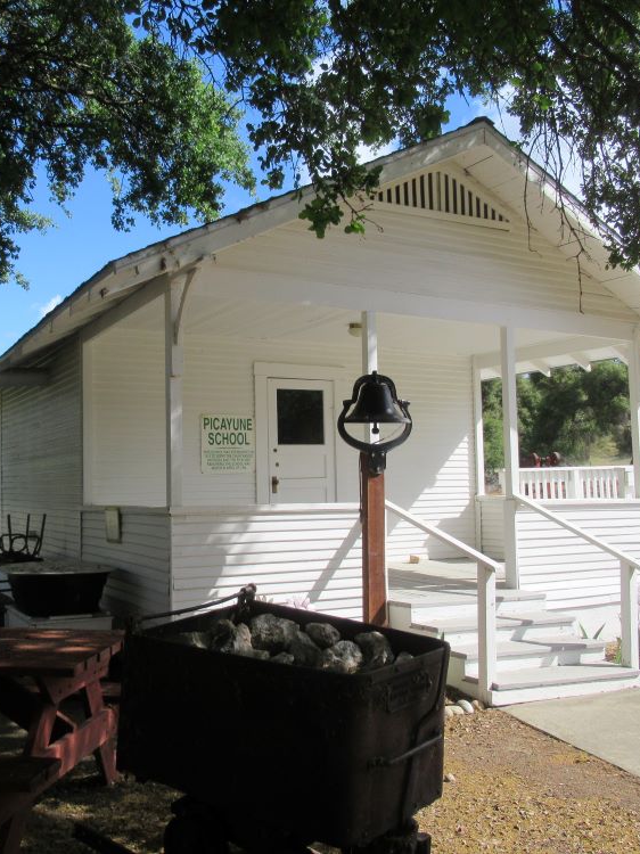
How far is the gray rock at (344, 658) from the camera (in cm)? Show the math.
Opposite edges: (321, 657), (363, 657)
Actual size ≈ 16.3 cm
Apparent size = 363 - 321 = 42 px
Focal length ≈ 830 px
Depth = focal length · actual size / apparent size = 830 · 16.3 / 42 = 322.1 cm
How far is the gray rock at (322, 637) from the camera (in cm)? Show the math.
Opposite edges: (310, 622), (333, 645)
Actual size ≈ 14.3 cm
Apparent size = √((333 - 310)² + (645 - 622)²) = 33 px
Depth = focal length · actual size / apparent size = 830 · 14.3 / 33 = 359.7 cm
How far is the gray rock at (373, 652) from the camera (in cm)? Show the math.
Opposite edges: (368, 630), (378, 668)
Actual size ≈ 15.9 cm
Apparent size = √((378 - 368)² + (668 - 630)²) = 39 px
Depth = focal length · actual size / apparent size = 830 · 15.9 / 39 = 338.4 cm
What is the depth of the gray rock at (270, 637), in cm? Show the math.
Opposite edges: (249, 629), (298, 629)
Actual size ≈ 20.8 cm
Apparent size = 298 - 249 = 49 px
Depth = focal length · actual size / apparent size = 830 · 20.8 / 49 = 352.3 cm
